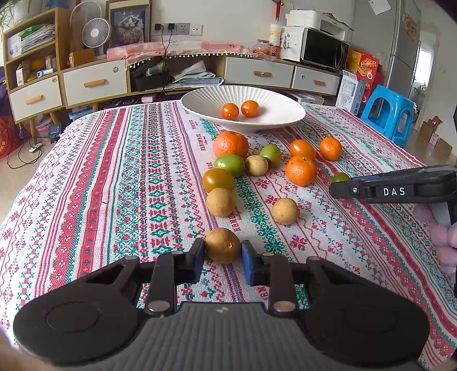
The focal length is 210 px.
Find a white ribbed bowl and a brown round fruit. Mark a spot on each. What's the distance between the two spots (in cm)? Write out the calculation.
White ribbed bowl: at (206, 101), depth ~ 36.5 cm
Brown round fruit: at (223, 245), depth ~ 14.1 cm
Gap in the image plane ~ 20.8 cm
Depth gap = 36.5 - 14.1 = 22.4 cm
Straight-line distance = sqrt(gap in the image plane**2 + depth gap**2) = sqrt(20.8**2 + 22.4**2) = 30.6 cm
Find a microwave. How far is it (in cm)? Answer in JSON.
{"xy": [323, 50], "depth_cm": 107.0}
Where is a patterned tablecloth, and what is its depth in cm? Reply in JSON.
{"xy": [128, 185], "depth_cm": 21.5}
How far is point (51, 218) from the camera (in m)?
0.171
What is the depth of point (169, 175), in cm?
23.4
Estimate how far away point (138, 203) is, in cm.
20.1
